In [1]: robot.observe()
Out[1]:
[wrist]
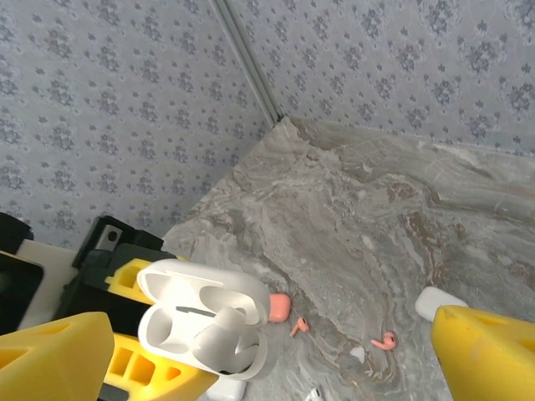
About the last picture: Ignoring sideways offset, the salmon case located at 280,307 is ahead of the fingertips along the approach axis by 12 in.
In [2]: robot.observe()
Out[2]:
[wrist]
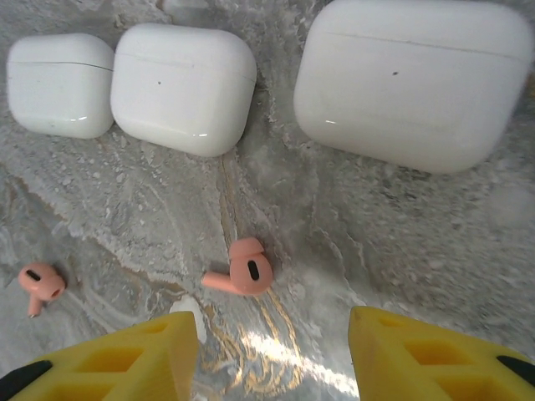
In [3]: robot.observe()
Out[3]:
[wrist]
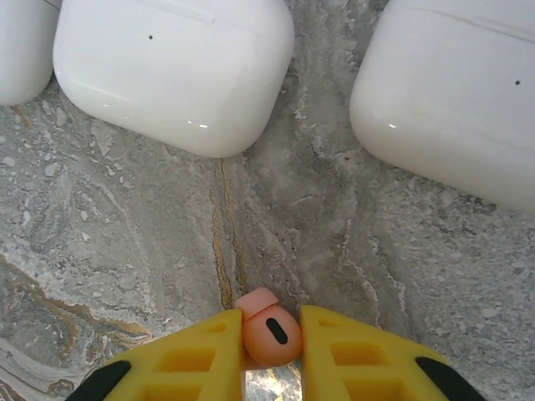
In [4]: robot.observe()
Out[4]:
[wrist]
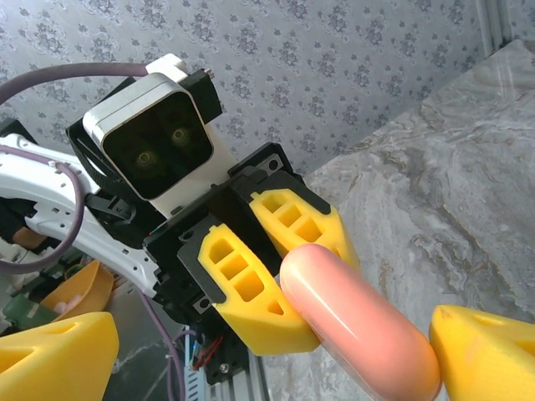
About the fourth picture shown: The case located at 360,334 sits 1 in from the gripper's fingertips.
